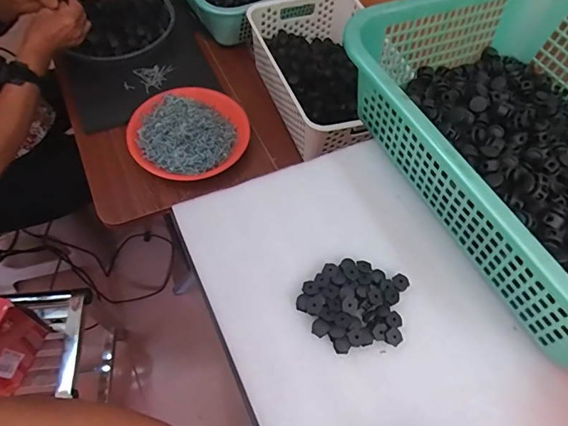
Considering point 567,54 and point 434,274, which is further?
point 567,54

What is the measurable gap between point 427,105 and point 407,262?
176mm

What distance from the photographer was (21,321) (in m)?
0.749

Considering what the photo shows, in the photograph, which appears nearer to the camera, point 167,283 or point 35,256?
point 35,256

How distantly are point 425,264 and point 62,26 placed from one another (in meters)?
0.704

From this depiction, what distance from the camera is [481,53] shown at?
53.1cm

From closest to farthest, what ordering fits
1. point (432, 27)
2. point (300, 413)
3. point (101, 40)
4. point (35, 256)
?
point (300, 413) < point (432, 27) < point (101, 40) < point (35, 256)

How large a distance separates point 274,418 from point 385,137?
11.02 inches

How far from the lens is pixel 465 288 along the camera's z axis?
1.208 feet

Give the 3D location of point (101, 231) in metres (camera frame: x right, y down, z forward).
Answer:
(-0.457, 0.046, 1.067)

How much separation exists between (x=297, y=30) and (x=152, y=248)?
0.696 meters

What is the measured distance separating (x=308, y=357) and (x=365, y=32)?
30.3 centimetres

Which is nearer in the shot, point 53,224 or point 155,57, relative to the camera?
point 155,57

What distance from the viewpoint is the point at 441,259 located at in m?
0.382

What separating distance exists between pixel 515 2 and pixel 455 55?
0.081 m

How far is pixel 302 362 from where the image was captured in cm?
34.0

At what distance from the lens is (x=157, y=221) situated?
1.203 m

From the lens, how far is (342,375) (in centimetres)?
33.6

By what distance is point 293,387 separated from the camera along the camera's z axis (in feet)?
1.085

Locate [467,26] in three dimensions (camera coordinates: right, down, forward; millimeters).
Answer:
(207, -212, 494)

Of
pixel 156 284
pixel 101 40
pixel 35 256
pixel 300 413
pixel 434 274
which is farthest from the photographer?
pixel 156 284

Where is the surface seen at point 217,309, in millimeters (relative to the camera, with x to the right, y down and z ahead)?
(-58, 83, 369)

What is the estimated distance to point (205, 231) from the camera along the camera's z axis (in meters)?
0.398
